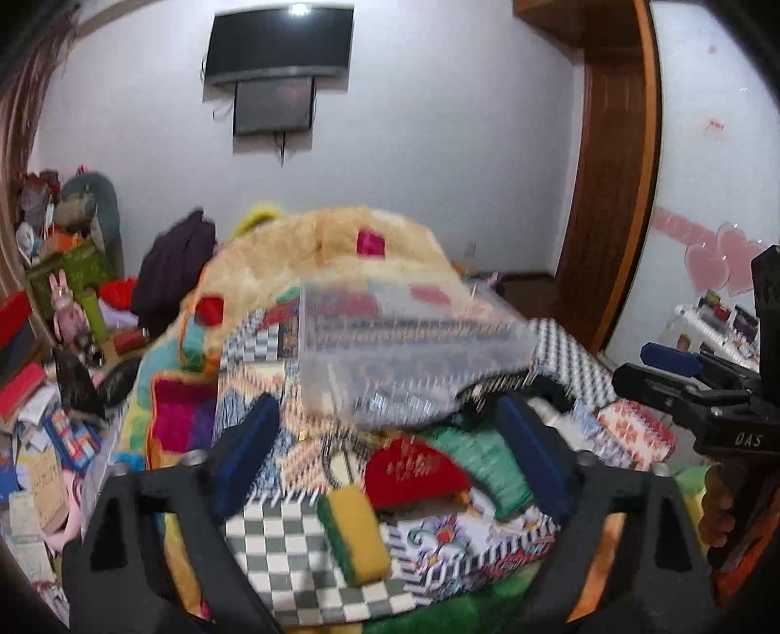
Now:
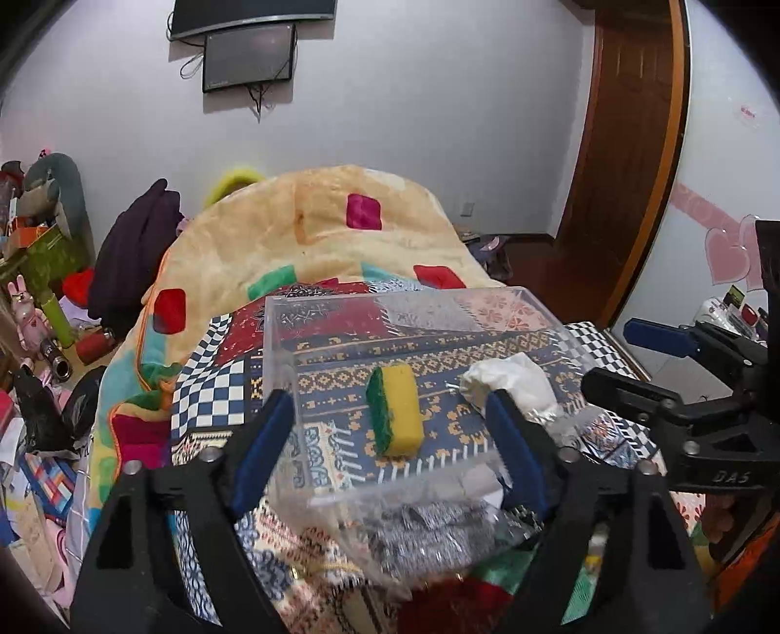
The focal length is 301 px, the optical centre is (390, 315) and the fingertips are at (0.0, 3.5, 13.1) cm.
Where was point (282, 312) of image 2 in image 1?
[308, 299]
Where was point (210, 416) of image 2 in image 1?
[253, 354]
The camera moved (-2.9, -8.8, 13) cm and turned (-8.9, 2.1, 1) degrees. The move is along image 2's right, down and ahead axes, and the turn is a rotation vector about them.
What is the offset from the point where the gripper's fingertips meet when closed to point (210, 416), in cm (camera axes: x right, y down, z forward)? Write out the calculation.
Match in image 1: (253, 354)
Lens distortion: too large to triangulate
Estimated depth: about 21.1 cm
Right of the camera: about -15.2 cm
Down from the camera: about 8.6 cm
From the fingertips = (right, down, depth) - fingertips = (-15.2, 8.6, 21.1) - (0.0, 3.5, 13.1) = (-15.2, 5.1, 8.0) cm
If I closed now, would that point be between the fingertips? no
